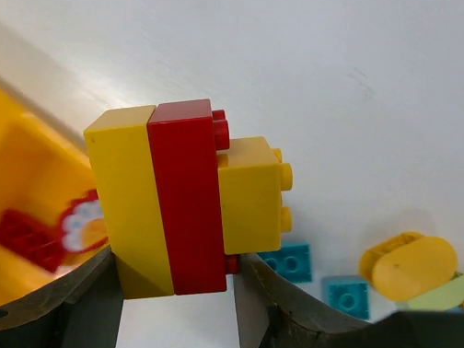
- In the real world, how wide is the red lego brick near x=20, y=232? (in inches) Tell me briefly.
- The red lego brick near x=20, y=232 is approximately 1.3 inches in width.
